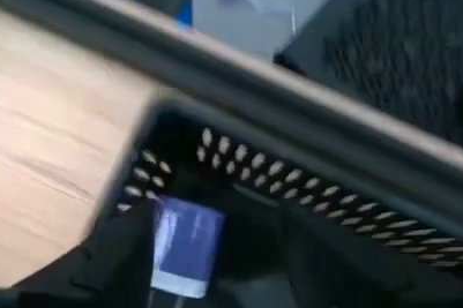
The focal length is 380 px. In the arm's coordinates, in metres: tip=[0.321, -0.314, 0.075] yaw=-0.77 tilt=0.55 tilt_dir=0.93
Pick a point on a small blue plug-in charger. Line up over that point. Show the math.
Small blue plug-in charger: pixel (186, 246)
Spot straight below the gripper: (214, 215)
Offset right in the image ≈ -0.010 m
Offset up in the image ≈ -0.011 m
Image right, in the arm's axes = (cos(yaw), sin(yaw)) = (cos(-0.77), sin(-0.77)) = (0.718, -0.696)
Image up, in the arm's axes = (-sin(yaw), cos(yaw)) = (0.696, 0.718)
Move = offset right × image right + offset up × image up = -0.010 × (0.718, -0.696) + (-0.011) × (0.696, 0.718) = (-0.015, -0.001) m
Target = tip + move = (0.321, -0.314) + (-0.015, -0.001) = (0.306, -0.315) m
Length of the move = √((-0.015)² + (-0.001)²) = 0.015 m
Already lined up (within 0.02 m)? 0.015 < 0.02, so yes
